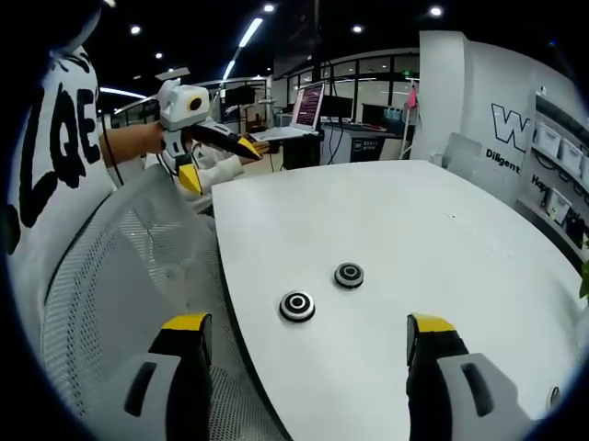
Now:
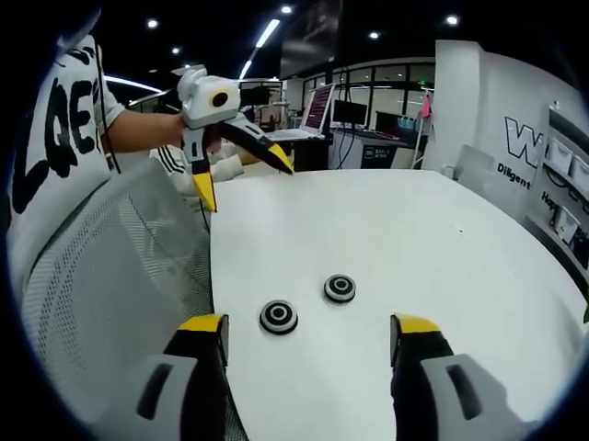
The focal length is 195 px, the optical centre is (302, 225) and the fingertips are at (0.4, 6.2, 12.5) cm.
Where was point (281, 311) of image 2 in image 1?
[299, 301]
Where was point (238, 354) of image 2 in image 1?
[263, 343]
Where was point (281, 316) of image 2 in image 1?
[299, 305]
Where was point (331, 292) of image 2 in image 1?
[342, 279]
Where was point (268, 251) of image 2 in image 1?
[275, 246]
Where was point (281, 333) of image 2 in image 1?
[301, 320]
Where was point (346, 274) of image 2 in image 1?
[354, 262]
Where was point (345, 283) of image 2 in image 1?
[354, 270]
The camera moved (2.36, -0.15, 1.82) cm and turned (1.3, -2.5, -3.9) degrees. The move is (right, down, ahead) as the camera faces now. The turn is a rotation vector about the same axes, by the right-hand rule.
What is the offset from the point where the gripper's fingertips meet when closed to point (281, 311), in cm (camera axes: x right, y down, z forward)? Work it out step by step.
In image 1: (299, 301)
Lens distortion: too large to triangulate
Depth ≈ 20.9 cm
Right of the camera ≈ -2.5 cm
Down from the camera ≈ 10.0 cm
From the fingertips = (right, down, depth) - fingertips = (-2.5, 10.0, 20.9) - (0.4, 6.2, 12.5) = (-2.9, 3.8, 8.4) cm
Between the fingers? no
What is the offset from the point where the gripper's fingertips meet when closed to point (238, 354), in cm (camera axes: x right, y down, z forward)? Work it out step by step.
In image 1: (263, 343)
Lens distortion: too large to triangulate
Depth ≈ 17.4 cm
Right of the camera ≈ -7.1 cm
Down from the camera ≈ 14.4 cm
From the fingertips = (right, down, depth) - fingertips = (-7.1, 14.4, 17.4) - (0.4, 6.2, 12.5) = (-7.5, 8.2, 4.9) cm
Between the fingers? no
